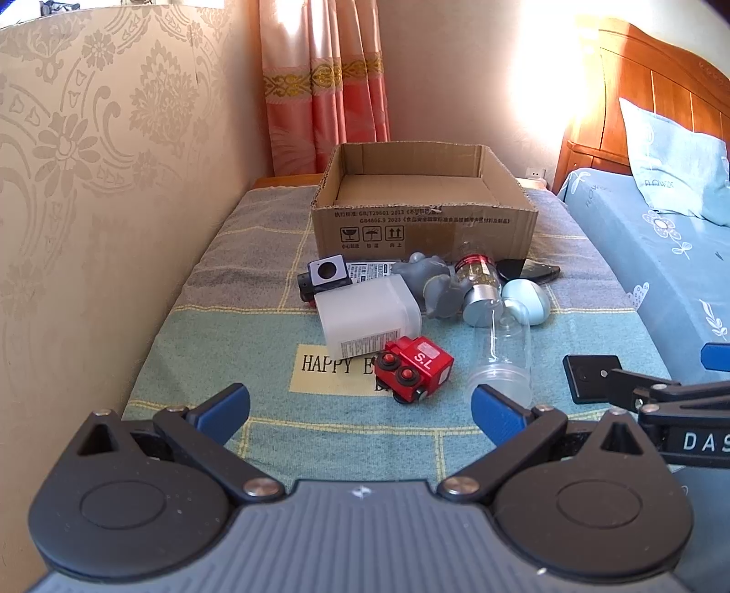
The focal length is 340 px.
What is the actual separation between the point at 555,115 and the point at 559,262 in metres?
1.025

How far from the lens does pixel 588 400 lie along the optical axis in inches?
9.52

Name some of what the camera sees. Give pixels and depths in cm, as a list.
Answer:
- red toy train (413, 366): 26.0 cm
- patterned wall (91, 204): 22.9 cm
- open cardboard box (424, 222): 34.9 cm
- white plastic container (367, 317): 28.3 cm
- small black-and-white cube (325, 273): 31.6 cm
- curtain (324, 86): 55.4 cm

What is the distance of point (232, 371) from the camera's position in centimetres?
29.4

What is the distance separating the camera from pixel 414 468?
0.737 ft

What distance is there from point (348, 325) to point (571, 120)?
1.151 metres

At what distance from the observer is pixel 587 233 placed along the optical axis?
34.01 inches

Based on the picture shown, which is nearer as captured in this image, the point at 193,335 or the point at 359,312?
the point at 359,312

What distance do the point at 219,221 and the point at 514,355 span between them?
46.2 cm

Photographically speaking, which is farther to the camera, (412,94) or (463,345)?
(412,94)

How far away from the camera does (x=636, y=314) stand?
31.3cm

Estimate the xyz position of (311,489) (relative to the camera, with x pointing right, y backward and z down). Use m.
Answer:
(-0.010, -0.059, 0.035)

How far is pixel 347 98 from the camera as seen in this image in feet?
2.378

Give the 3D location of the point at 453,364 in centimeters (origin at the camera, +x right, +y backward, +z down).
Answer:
(8.2, -29.1, 5.1)

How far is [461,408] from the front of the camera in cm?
25.8

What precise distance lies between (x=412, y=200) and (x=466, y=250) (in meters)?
0.157

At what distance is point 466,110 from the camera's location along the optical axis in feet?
3.397

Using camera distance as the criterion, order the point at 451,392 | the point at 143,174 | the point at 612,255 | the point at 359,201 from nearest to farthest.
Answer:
1. the point at 451,392
2. the point at 143,174
3. the point at 359,201
4. the point at 612,255
